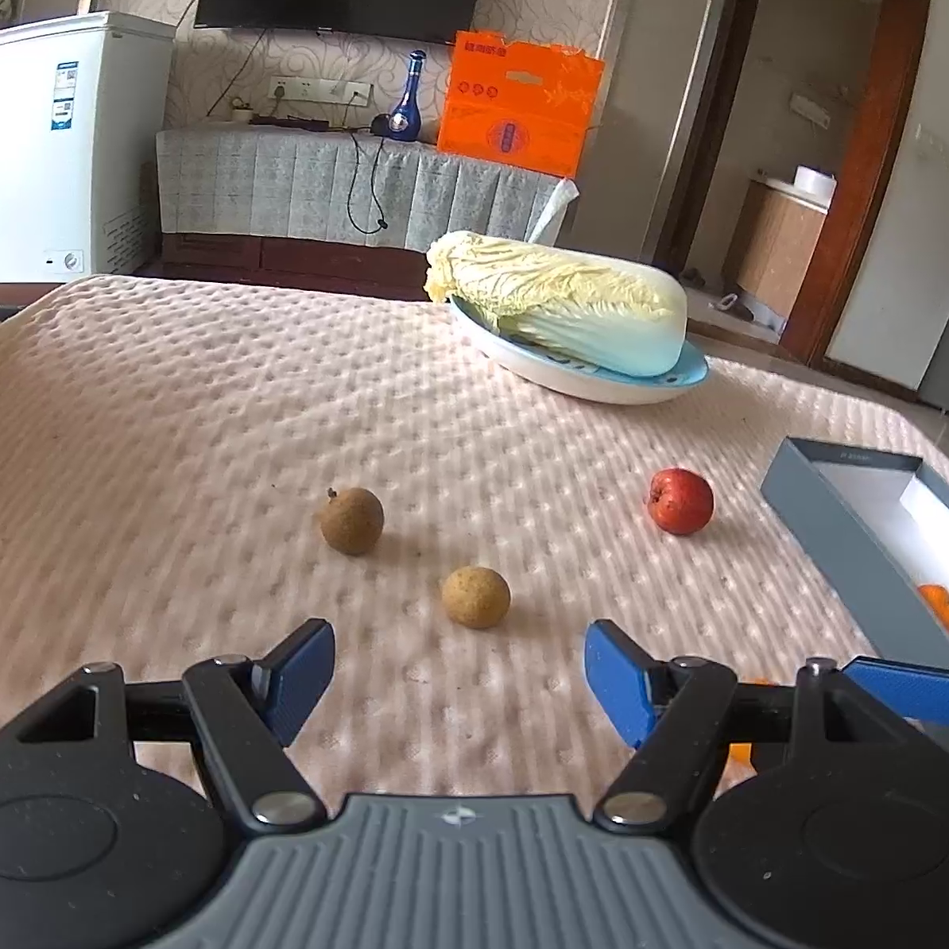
Moving the red fruit at (681, 498) away from the photo's centre by pulling: which side is the puller on, left or right?
Right.
Coming at the yellowish-brown round fruit at (478, 595) from the side opposite the red fruit at (681, 498): is that the right or left in the camera image?
Left.
